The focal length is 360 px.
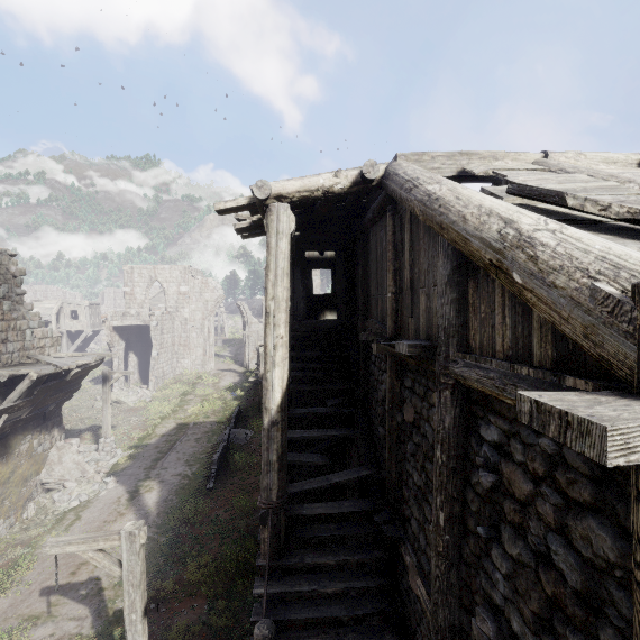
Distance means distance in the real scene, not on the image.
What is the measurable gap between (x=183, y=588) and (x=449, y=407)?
38.3 feet

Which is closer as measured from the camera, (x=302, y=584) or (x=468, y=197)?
(x=468, y=197)

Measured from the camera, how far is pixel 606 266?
1.87 metres

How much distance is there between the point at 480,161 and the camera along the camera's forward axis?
238 inches

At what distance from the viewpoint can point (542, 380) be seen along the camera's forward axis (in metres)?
2.33

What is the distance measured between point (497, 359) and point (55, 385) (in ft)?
55.5

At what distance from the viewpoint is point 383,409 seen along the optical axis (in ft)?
22.7

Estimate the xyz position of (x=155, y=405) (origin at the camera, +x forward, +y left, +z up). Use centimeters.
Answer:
(2639, 1182, -615)

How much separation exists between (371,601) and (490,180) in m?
7.07

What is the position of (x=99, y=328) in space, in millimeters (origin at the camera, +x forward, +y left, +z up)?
(41085, 24665, -889)

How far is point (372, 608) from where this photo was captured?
5635 millimetres

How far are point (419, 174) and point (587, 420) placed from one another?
14.4 ft

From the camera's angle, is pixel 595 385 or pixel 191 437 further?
pixel 191 437

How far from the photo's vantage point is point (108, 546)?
20.8 feet

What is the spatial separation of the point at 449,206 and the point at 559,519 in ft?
9.37

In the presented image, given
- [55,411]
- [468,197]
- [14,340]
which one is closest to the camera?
[468,197]

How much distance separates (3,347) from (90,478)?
7.14 metres

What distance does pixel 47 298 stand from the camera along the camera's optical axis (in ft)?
216

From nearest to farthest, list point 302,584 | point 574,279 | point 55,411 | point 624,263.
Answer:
point 624,263
point 574,279
point 302,584
point 55,411

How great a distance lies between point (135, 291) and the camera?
35.4 m

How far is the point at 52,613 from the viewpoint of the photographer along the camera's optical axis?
10310mm

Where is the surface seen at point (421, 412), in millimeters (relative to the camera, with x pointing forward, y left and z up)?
(4894, -1394, -1261)

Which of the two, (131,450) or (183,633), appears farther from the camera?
(131,450)
